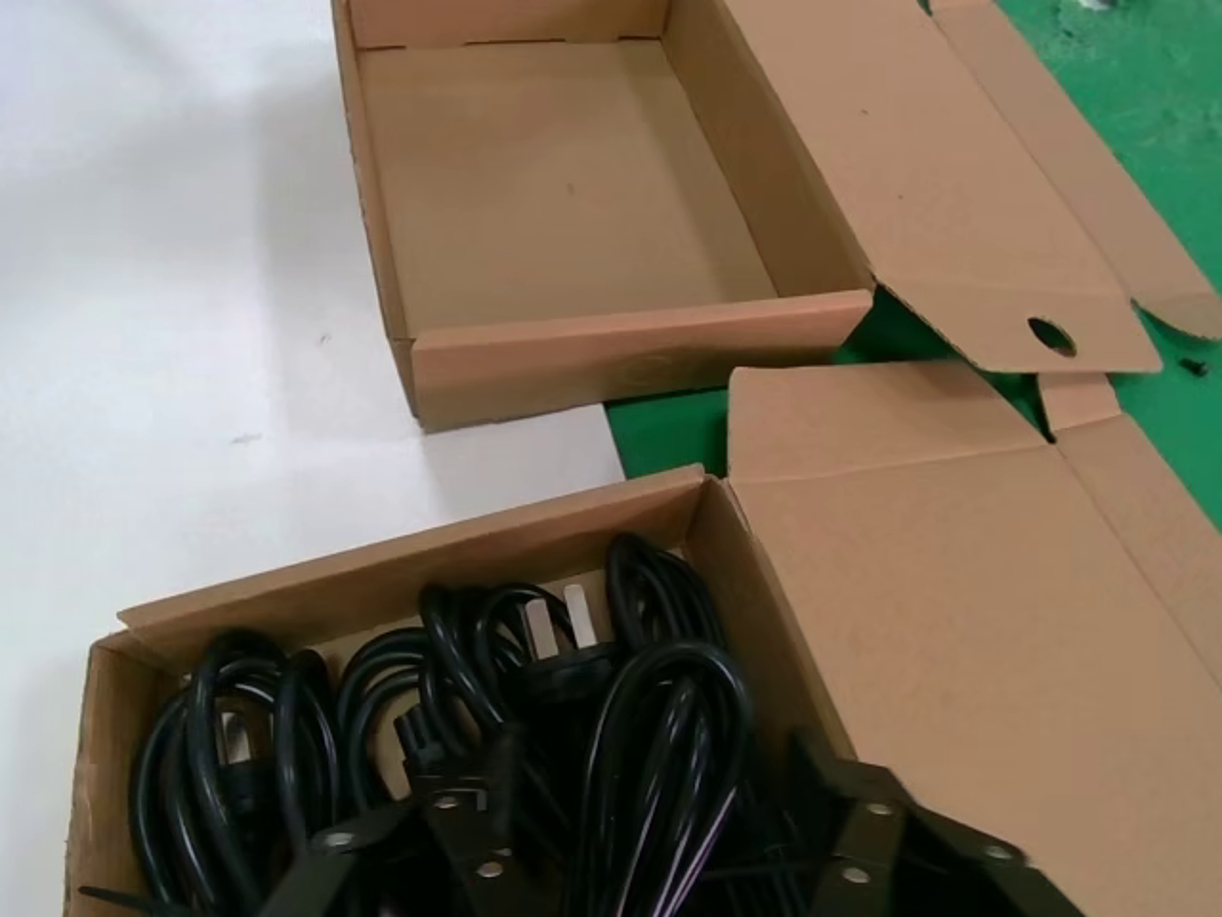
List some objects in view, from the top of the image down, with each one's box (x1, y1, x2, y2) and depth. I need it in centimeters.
1. open brown cardboard box: [334, 0, 1222, 428]; 36.4 cm
2. open brown cardboard box: [67, 363, 1222, 917]; 25.5 cm
3. black power cable: [420, 583, 573, 864]; 22.8 cm
4. black power cable: [336, 627, 466, 814]; 24.9 cm
5. black power cable: [97, 630, 342, 917]; 19.2 cm
6. black power cable: [563, 640, 752, 917]; 18.5 cm

